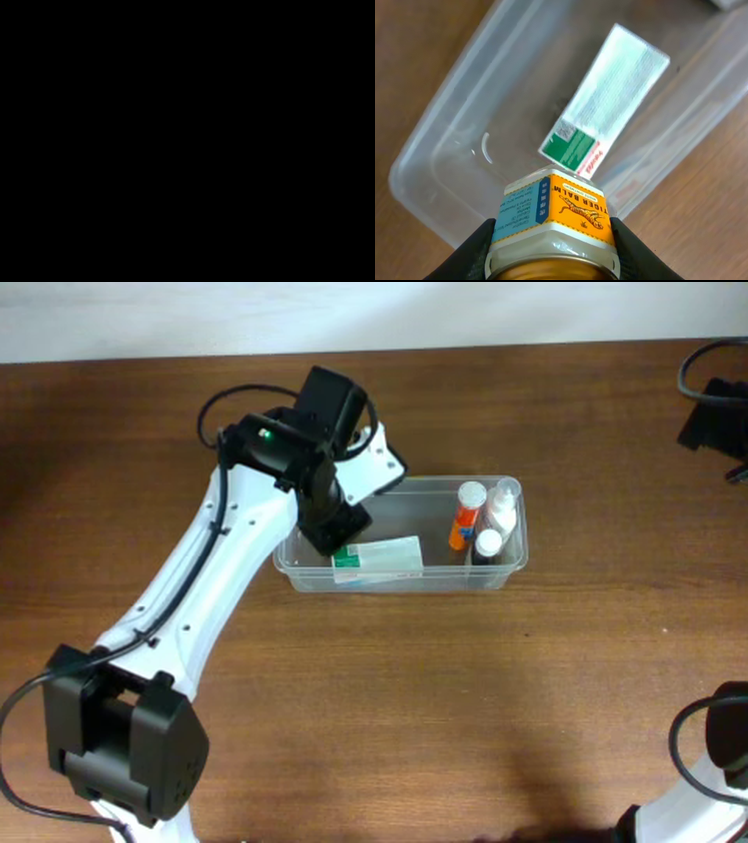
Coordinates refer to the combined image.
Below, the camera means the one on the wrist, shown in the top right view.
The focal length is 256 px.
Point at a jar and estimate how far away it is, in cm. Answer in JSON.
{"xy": [553, 212], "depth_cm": 7.5}
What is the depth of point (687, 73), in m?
0.225
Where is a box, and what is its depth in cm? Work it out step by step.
Pixel: (605, 97)
Edges: (578, 88), (629, 119)
Size in pixels = √((629 − 578)² + (119 − 88)²) = 60 px
True size ≈ 4.8 cm
Distance = focal length × true size / size in pixels = 256 × 4.8 / 60 = 20.5 cm
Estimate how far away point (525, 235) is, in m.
0.072
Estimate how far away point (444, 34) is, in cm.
24.5
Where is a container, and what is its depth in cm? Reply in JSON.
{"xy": [433, 176], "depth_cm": 18.9}
